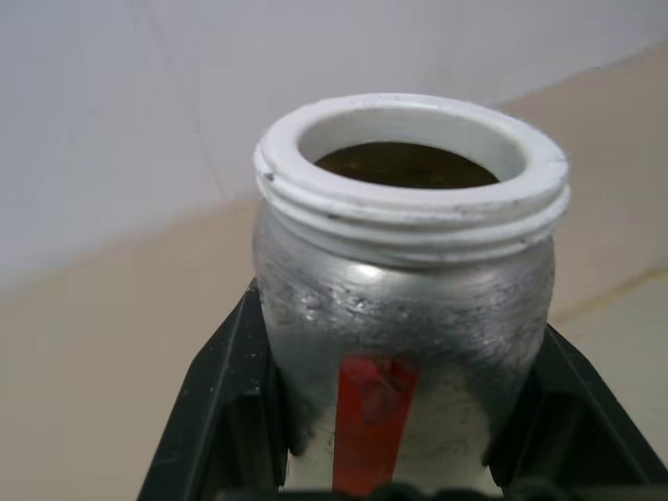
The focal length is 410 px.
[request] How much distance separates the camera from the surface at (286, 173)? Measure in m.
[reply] ~0.053m
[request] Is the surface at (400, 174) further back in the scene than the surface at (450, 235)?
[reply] yes
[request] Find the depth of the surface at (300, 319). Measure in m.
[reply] ~0.056m
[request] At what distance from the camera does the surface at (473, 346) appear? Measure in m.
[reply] ~0.054m
